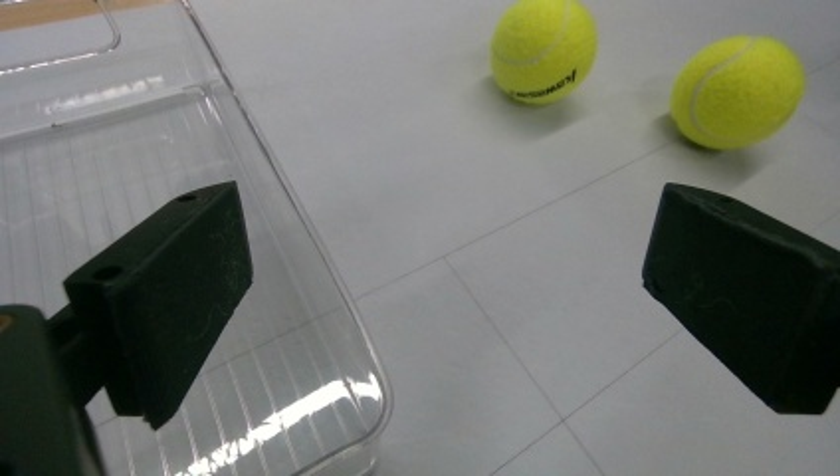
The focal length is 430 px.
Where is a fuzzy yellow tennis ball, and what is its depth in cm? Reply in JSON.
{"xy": [739, 86], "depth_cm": 24.0}
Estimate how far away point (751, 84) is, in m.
0.238
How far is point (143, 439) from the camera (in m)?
0.160
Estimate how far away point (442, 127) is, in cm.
27.4
